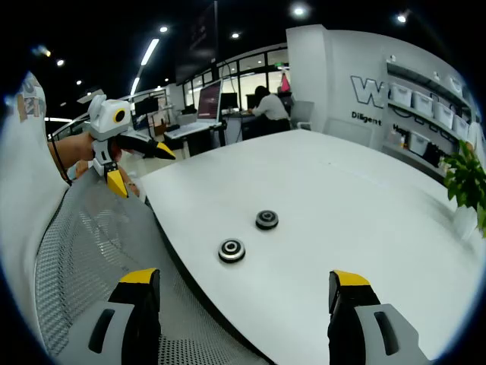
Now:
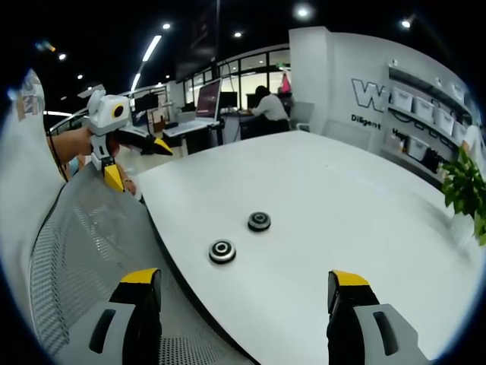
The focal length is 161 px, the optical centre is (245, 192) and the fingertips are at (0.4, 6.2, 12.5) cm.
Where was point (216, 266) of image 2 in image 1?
[226, 265]
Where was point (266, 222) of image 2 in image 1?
[274, 220]
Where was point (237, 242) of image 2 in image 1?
[246, 241]
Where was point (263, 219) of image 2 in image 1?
[270, 217]
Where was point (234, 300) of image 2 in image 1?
[245, 299]
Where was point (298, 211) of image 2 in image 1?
[304, 209]
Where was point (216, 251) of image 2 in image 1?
[226, 250]
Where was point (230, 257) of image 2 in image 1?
[240, 256]
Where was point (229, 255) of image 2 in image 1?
[239, 254]
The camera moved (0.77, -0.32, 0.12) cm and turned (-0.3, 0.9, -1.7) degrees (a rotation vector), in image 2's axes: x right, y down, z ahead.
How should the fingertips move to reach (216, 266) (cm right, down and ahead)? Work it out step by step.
Match in image 1: (226, 265)
Lens distortion: small
With the camera's turn undone = (226, 265) rotated by (0.3, -0.9, 1.7) degrees = (221, 264)
Shift in x = 221 - 216 = 5 px, too small to triangulate
Estimated depth ≈ 23.2 cm
Right of the camera ≈ -4.4 cm
Down from the camera ≈ 11.6 cm
From the fingertips = (right, down, depth) - fingertips = (-4.4, 11.6, 23.2) - (0.4, 6.2, 12.5) = (-4.8, 5.4, 10.7) cm
Between the fingers? no
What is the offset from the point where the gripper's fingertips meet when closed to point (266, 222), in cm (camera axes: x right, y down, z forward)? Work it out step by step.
Match in image 1: (274, 220)
Lens distortion: small
With the camera's turn undone = (274, 220) rotated by (0.3, -0.9, 1.7) degrees = (271, 220)
Shift in x = 271 - 266 = 5 px, too small to triangulate
Estimated depth ≈ 29.3 cm
Right of the camera ≈ 4.1 cm
Down from the camera ≈ 5.5 cm
From the fingertips = (right, down, depth) - fingertips = (4.1, 5.5, 29.3) - (0.4, 6.2, 12.5) = (3.7, -0.7, 16.8) cm
Between the fingers? no
